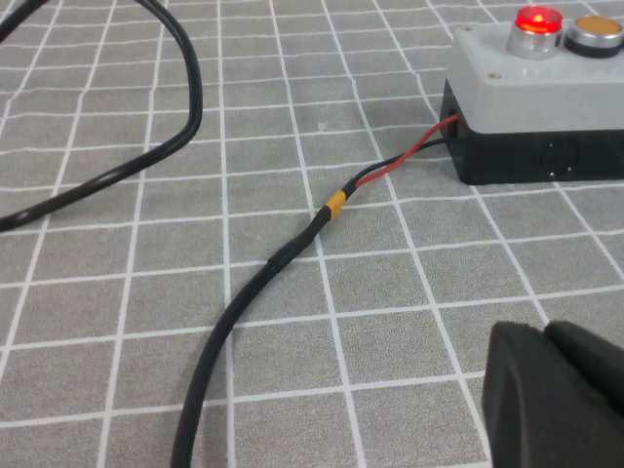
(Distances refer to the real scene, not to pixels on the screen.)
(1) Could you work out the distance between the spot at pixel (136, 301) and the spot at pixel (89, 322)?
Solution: 23 mm
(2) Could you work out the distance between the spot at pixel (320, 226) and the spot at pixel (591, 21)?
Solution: 189 mm
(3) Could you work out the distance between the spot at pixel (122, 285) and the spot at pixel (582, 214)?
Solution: 251 mm
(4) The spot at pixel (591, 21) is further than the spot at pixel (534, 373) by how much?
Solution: 237 mm
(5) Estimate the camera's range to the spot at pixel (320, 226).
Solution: 318 mm
